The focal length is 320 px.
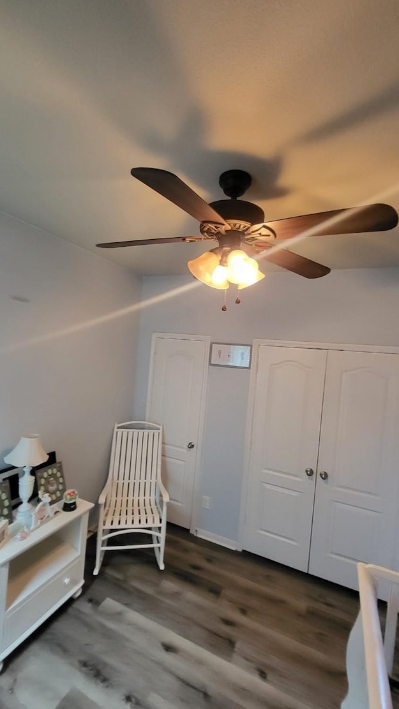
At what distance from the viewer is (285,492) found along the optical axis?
2711 millimetres

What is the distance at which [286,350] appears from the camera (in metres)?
2.71

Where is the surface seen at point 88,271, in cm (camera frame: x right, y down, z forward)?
(-93, -69, 265)

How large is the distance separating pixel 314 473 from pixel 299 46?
8.58ft

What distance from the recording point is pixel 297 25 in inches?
28.5

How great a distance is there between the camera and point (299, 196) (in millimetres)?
1446

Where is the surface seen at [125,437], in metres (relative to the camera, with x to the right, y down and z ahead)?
(-0.72, 0.80, 3.05)

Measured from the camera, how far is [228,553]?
2.85 meters

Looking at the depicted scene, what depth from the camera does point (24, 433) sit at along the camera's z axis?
2.22 meters

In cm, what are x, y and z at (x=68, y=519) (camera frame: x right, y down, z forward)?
(-87, 111, 211)

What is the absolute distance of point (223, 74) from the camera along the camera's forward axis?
0.86 m

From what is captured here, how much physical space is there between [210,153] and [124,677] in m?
2.60

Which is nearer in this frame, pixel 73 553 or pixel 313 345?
pixel 73 553

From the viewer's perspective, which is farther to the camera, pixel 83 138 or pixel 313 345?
pixel 313 345

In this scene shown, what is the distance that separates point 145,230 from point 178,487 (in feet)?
7.90

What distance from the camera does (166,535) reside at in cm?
306

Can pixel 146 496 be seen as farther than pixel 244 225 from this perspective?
Yes

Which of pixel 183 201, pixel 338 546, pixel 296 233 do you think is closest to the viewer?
pixel 183 201

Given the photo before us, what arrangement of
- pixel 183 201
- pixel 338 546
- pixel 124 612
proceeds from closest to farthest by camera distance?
1. pixel 183 201
2. pixel 124 612
3. pixel 338 546

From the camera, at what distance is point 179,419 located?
10.3 ft

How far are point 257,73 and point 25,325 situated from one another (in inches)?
77.3

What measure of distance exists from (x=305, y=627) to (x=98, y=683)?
136 centimetres

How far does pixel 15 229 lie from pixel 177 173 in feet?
4.28
